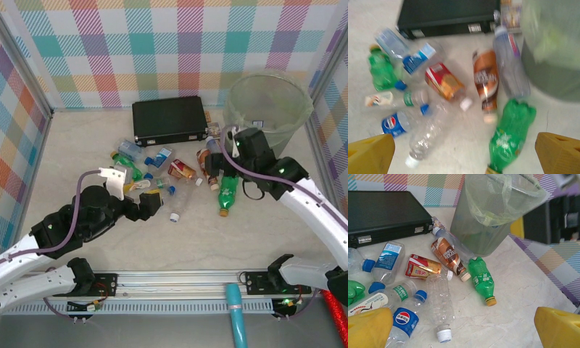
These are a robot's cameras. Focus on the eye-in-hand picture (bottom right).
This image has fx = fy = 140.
how much to move the arm left or right and up or down so it lines up with the blue-labelled Pepsi bottle at pixel [406, 319]
Give it in inches. Left by 4.4 inches, down by 6.2 inches
Where's the green bottle at pixel [481, 280] relative to the claw, left or right? Right
How far does the arm still need to advance before the fingertips are even with the brown bottle at pixel [449, 254] in inches? Approximately 13.6 inches
What's the camera's distance to the green bottle at pixel [481, 280] in inches? Approximately 16.9 inches
I need to center on the brown bottle at pixel [449, 254]. Shift left or right? Left
